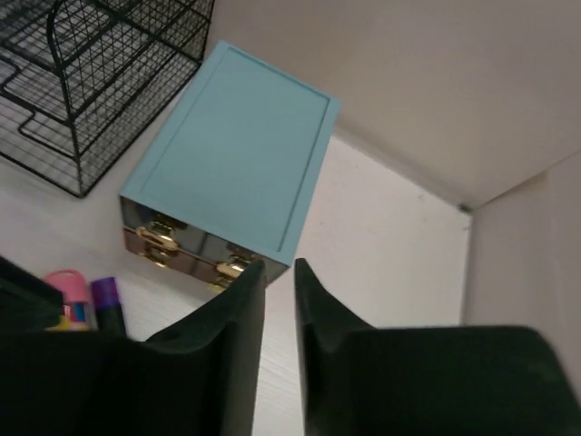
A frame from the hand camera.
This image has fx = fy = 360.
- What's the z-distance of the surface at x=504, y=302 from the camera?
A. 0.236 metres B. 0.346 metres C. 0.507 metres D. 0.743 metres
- C.
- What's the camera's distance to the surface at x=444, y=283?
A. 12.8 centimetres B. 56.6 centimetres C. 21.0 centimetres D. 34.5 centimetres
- B.
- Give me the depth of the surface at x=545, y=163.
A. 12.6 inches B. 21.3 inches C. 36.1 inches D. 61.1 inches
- B.
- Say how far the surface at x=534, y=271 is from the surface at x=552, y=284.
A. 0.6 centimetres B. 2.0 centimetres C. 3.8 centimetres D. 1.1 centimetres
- C.
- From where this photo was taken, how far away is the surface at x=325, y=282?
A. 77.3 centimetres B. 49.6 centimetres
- B.
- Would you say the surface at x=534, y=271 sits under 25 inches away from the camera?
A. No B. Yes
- B.
